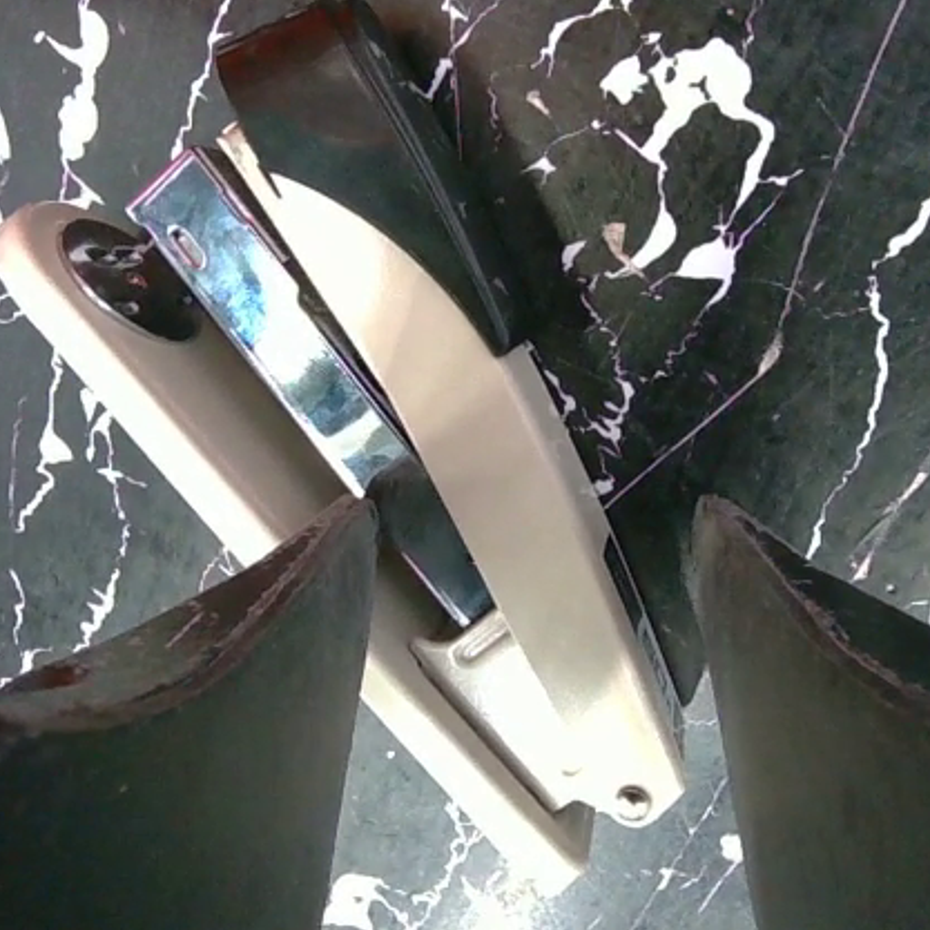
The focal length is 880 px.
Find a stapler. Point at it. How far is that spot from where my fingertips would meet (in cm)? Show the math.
Where the fingertips would meet: at (538, 525), depth ~ 14.9 cm
Stapler: at (299, 322), depth ~ 14.6 cm
Ahead = object depth - fingertip depth = 14.6 - 14.9 = -0.3 cm
Right of the fingertips ~ -4.0 cm
Down from the fingertips ~ -3.4 cm
Distance = sqrt(ahead**2 + right**2 + down**2) = sqrt((-0.3)**2 + (-4.0)**2 + (-3.4)**2) = 5.3 cm
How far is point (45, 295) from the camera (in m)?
0.140
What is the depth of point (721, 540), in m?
0.124
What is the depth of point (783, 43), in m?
0.141
